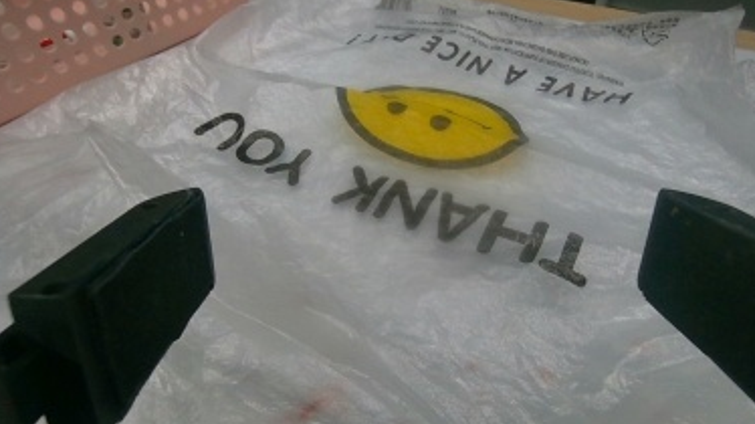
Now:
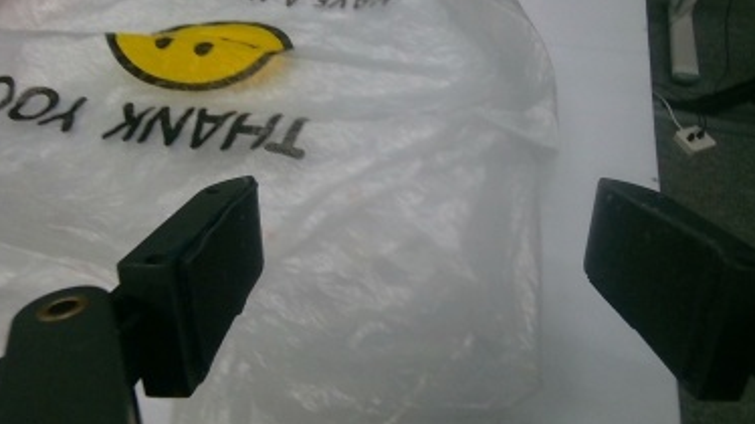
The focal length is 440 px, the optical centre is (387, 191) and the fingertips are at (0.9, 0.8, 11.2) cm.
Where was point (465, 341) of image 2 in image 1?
out of view
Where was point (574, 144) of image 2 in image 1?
out of view
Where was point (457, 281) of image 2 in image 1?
out of view
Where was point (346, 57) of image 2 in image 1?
[588, 159]
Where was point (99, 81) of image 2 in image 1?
[325, 135]
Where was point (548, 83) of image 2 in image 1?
out of view
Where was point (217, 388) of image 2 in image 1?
out of view
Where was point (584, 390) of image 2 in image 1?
out of view
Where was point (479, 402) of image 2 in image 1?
out of view
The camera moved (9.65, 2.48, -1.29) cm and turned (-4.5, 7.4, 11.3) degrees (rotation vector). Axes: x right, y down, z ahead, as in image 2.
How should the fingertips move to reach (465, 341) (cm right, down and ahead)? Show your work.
In image 1: out of view, so can't triangulate
Estimated depth ≈ 14.6 cm
Right of the camera = (x - centre x) · depth / focal length = (465 - 387) · 14.6 / 440 = 2.6 cm
Down from the camera = (y - centre y) · depth / focal length = (341 - 191) · 14.6 / 440 = 5.0 cm
From the fingertips = (right, down, depth) - fingertips = (2.6, 5.0, 14.6) - (0.9, 0.8, 11.2) = (1.7, 4.2, 3.4) cm
Between the fingers? no
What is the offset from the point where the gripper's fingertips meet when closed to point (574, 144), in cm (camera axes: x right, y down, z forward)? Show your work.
In image 1: out of view, so can't triangulate
Estimated depth ≈ 20.8 cm
Right of the camera = (x - centre x) · depth / focal length = (574 - 387) · 20.8 / 440 = 8.8 cm
Down from the camera = (y - centre y) · depth / focal length = (144 - 191) · 20.8 / 440 = -2.2 cm
From the fingertips = (right, down, depth) - fingertips = (8.8, -2.2, 20.8) - (0.9, 0.8, 11.2) = (7.9, -3.0, 9.6) cm
Between the fingers? no
